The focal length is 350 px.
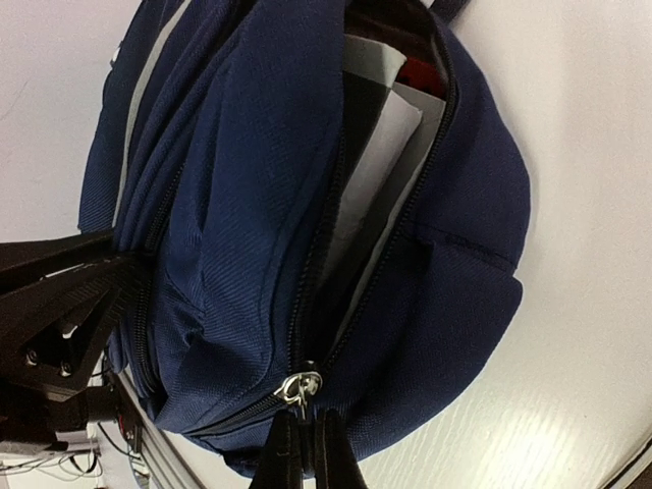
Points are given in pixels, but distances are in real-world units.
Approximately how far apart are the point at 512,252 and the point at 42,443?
236 mm

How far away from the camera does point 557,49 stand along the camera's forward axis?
0.14 metres

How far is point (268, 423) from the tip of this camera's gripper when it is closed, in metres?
0.02

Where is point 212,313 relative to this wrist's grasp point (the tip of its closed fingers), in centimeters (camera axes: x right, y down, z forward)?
(-3.3, -3.2, 0.3)

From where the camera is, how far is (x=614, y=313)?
120 millimetres

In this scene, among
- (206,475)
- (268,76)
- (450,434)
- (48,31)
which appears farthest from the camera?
(48,31)

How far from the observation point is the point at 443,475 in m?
0.16

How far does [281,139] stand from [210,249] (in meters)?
0.03

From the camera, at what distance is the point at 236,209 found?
3.40 inches

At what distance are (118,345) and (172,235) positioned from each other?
0.258ft

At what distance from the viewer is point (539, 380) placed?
0.14m

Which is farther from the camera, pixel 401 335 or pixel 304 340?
pixel 401 335

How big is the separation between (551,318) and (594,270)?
0.03 meters

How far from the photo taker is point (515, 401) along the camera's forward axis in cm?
14.6

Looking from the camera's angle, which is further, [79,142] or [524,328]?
[79,142]

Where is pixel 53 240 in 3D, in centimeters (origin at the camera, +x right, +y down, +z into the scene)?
(-10.2, -0.2, 10.9)

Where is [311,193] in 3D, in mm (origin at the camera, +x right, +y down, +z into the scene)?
(-2, -13, 85)

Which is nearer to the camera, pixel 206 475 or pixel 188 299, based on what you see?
pixel 188 299

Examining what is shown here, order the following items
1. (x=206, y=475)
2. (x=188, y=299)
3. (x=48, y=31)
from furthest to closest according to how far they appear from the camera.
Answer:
(x=48, y=31), (x=206, y=475), (x=188, y=299)

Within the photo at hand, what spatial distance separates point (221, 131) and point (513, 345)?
0.16m

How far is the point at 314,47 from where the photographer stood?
0.08 meters

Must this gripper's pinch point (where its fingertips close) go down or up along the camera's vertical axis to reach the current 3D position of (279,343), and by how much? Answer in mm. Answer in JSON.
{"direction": "up", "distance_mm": 25}

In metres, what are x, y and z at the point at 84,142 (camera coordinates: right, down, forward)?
(-0.425, -0.187, 0.520)

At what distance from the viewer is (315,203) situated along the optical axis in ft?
0.29

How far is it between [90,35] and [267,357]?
688 millimetres

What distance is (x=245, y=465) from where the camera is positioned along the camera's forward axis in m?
0.12

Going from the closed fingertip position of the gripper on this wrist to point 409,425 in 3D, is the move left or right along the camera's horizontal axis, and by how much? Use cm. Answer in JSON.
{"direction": "right", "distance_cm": 3.2}
